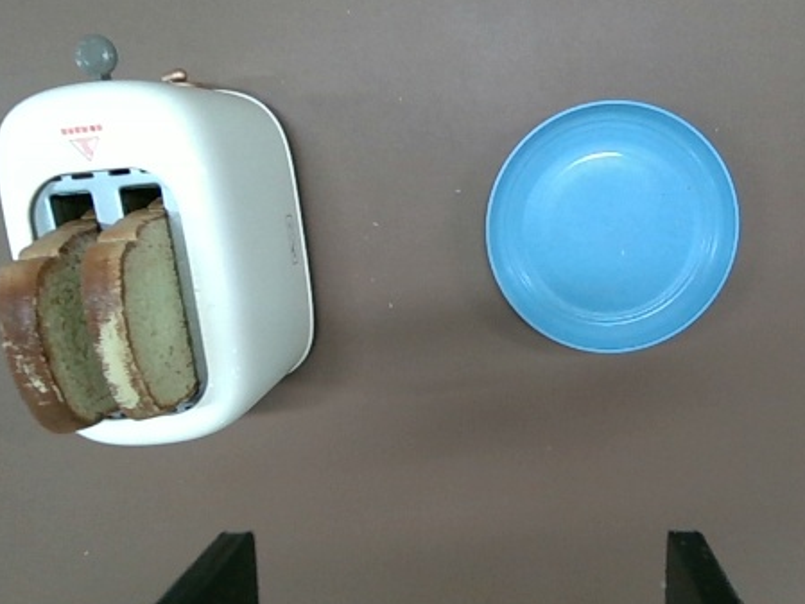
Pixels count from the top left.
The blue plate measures 0.199 m across.
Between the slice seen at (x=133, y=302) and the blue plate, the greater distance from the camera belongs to the blue plate.
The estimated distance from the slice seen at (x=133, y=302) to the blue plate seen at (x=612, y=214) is 0.351 m.
